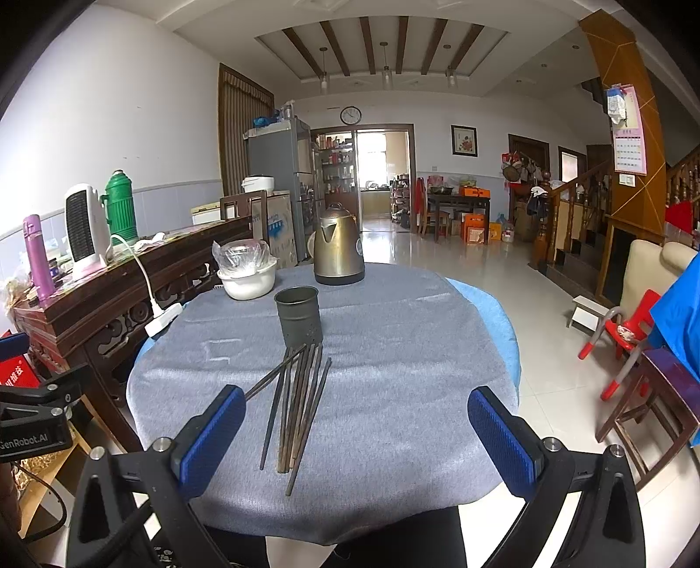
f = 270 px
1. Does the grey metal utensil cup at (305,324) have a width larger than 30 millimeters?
yes
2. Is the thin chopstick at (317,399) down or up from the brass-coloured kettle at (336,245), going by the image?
down
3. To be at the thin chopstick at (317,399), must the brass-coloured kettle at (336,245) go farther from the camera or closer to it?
closer
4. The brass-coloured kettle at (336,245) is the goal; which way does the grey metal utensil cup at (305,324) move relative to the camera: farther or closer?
farther
